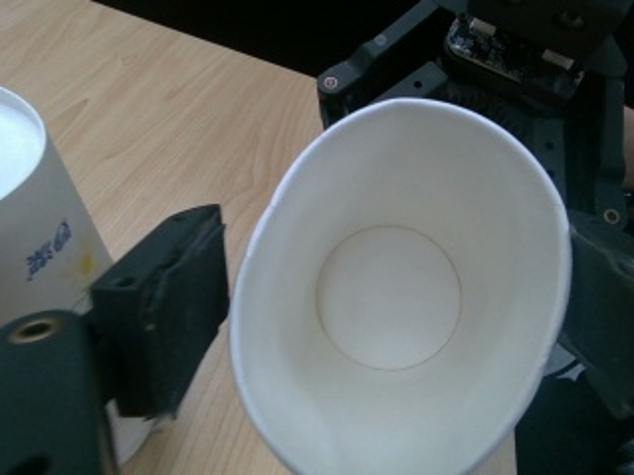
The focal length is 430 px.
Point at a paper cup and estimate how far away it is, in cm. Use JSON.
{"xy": [403, 285], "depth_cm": 11.6}
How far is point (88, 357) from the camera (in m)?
0.060
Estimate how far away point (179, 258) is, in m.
0.077
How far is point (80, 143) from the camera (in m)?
0.331
